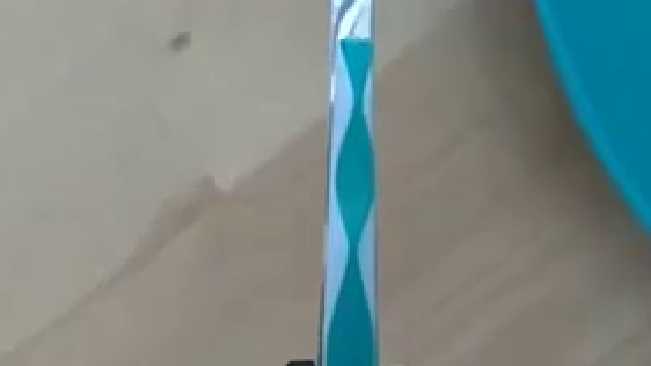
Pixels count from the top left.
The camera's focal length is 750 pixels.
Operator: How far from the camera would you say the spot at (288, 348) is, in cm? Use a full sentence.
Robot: The distance from the camera to the spot at (288, 348) is 19.2 cm.
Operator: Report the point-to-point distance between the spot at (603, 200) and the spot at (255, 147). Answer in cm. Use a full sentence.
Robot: From the spot at (603, 200) to the spot at (255, 147) it is 8.8 cm.
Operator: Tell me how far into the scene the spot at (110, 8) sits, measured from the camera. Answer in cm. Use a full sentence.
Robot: Along the camera's viewing axis, the spot at (110, 8) is 19.3 cm out.
